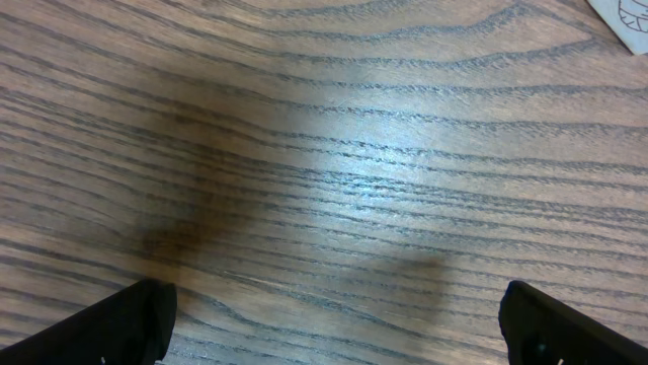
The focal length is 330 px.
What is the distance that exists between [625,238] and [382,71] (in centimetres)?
11.8

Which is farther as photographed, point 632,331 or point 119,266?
point 632,331

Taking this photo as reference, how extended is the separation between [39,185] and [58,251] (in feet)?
0.072

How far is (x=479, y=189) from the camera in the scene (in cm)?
12.1

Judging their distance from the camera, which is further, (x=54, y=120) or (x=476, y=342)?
(x=476, y=342)

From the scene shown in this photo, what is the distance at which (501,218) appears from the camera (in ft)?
0.402

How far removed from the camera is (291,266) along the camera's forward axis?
114mm

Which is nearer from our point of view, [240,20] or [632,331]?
[240,20]

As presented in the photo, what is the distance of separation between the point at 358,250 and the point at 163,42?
0.309ft

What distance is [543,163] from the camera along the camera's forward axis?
0.406ft

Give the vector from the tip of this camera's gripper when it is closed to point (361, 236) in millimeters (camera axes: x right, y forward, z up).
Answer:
(14, 21, 15)

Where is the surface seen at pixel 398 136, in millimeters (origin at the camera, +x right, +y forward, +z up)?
(26, 116, 17)

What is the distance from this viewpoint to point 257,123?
110 millimetres

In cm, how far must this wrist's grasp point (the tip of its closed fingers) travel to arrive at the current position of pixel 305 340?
3.0

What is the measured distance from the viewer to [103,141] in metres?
0.104

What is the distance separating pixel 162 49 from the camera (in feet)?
0.341

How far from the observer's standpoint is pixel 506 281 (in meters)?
0.124

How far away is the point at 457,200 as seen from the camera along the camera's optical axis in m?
0.120

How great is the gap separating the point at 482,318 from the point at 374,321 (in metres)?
0.042

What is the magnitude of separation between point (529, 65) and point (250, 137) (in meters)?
0.105

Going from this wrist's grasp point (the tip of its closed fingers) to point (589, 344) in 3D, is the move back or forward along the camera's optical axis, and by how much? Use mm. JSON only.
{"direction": "back", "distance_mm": 33}

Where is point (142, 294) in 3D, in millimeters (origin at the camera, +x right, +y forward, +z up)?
(-46, 83, -28)

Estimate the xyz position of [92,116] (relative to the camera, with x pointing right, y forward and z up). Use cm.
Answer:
(-7.4, 10.3, 2.1)

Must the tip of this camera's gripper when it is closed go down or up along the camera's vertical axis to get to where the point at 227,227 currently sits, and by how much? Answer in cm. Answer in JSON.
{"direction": "up", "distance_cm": 1.9}

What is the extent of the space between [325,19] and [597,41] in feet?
0.343
